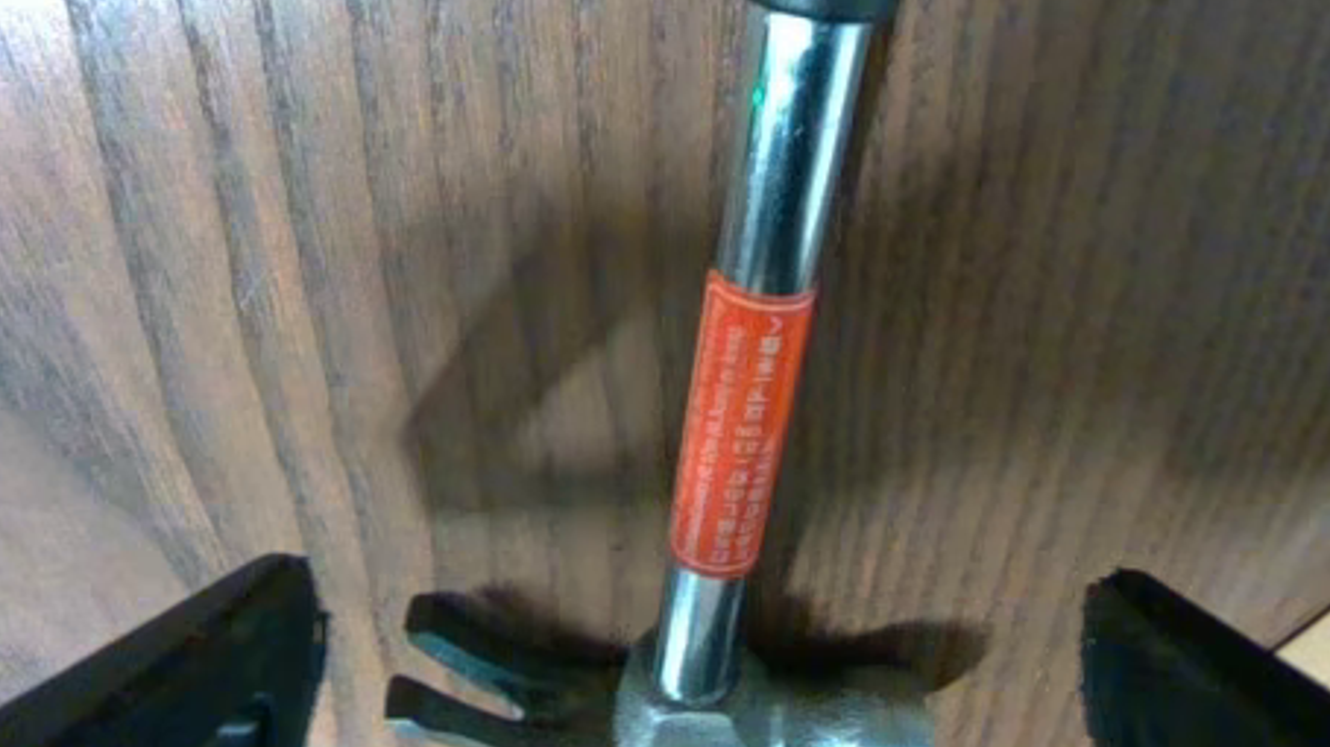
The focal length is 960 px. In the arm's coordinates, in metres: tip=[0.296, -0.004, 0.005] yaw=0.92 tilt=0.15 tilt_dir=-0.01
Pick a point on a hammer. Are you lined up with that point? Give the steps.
Hammer: at (678, 710)
Spot straight below the gripper: (695, 570)
Gap right in the image: about -0.002 m
Gap up in the image: about -0.023 m
Image right, in the arm's axes = (cos(yaw), sin(yaw)) = (cos(0.92), sin(0.92)) = (0.606, 0.796)
Image up, in the arm's axes = (-sin(yaw), cos(yaw)) = (-0.796, 0.606)
Move = gap right * image right + gap up * image up = -0.002 * (0.606, 0.796) + (-0.023) * (-0.796, 0.606) = (0.017, -0.016) m
Target = tip + move = (0.296, -0.004) + (0.017, -0.016) = (0.313, -0.020) m
Distance to move = sqrt(0.017^2 + (-0.016)^2) = 0.023 m
Lined up (within 0.02 m)? 0.023 >= 0.02, so no
